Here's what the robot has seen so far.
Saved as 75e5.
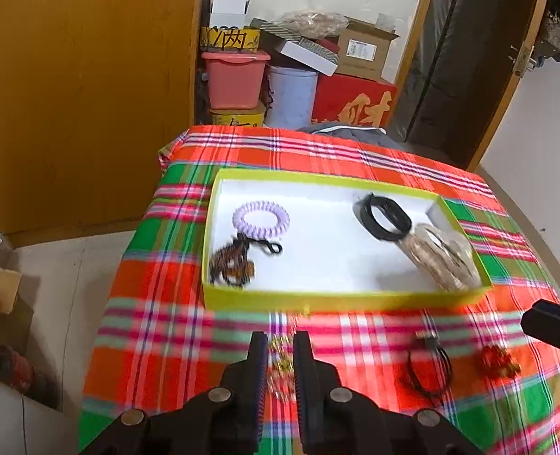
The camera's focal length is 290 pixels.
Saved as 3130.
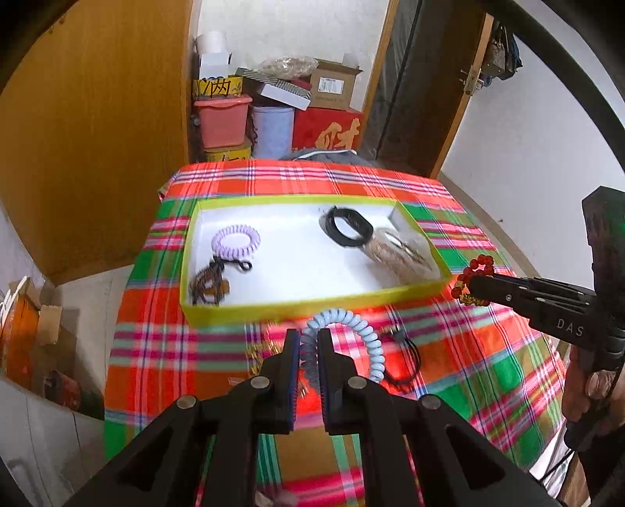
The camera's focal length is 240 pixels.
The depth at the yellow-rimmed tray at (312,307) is 20 cm.
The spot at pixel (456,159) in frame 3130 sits 158 cm from the camera.
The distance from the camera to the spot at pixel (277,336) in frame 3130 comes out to 20 cm.
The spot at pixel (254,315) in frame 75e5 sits 21 cm from the camera.
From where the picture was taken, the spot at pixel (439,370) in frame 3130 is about 20 cm away.
